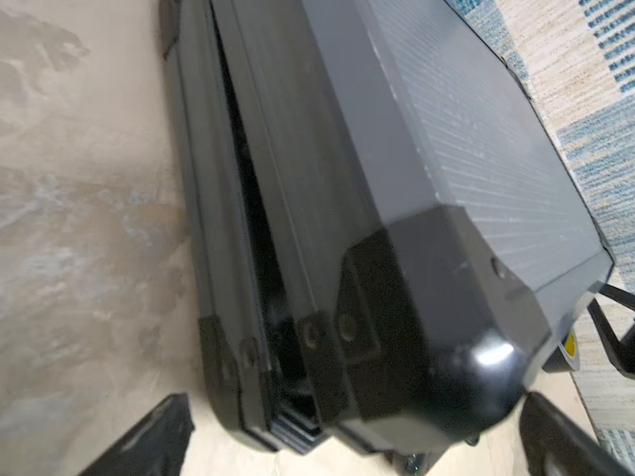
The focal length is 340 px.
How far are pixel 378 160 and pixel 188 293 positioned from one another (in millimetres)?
107

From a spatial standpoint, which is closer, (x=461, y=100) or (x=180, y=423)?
(x=180, y=423)

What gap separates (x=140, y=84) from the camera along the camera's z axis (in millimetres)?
170

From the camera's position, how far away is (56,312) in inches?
5.09

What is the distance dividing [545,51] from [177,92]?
0.507 metres

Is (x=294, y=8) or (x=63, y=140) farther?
(x=63, y=140)

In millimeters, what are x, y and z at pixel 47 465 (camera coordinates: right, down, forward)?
(-79, 63, 118)

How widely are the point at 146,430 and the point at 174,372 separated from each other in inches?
2.38

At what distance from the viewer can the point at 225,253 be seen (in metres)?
0.128

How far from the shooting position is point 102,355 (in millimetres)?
133

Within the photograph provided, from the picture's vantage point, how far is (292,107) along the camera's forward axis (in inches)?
4.17

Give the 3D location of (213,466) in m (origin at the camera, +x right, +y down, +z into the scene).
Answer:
(-0.039, 0.082, 0.145)

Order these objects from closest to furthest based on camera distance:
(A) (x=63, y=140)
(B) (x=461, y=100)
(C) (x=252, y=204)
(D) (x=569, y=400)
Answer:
(C) (x=252, y=204) < (A) (x=63, y=140) < (B) (x=461, y=100) < (D) (x=569, y=400)

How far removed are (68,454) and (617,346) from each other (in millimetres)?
404

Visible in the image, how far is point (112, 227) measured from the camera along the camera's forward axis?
0.146m

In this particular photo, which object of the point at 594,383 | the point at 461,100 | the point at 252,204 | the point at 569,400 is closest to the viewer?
the point at 252,204

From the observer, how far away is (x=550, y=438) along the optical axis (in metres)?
0.081

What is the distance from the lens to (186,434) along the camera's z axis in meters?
0.100

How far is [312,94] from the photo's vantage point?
10.0cm

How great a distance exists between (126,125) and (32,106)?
0.101 ft

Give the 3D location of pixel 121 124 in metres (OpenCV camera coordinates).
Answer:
(-0.085, -0.047, 0.159)

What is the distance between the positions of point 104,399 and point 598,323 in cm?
38.9
